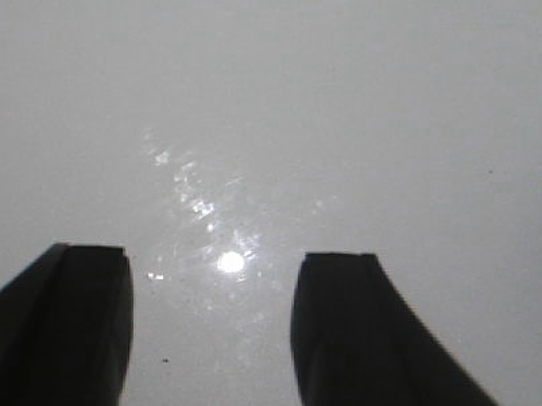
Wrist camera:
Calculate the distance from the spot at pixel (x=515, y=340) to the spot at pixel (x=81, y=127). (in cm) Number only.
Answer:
32
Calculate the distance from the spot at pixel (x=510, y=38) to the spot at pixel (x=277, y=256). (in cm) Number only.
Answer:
25
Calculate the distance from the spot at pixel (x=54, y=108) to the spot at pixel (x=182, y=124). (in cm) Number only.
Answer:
10
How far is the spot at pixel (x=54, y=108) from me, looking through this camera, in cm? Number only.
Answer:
49
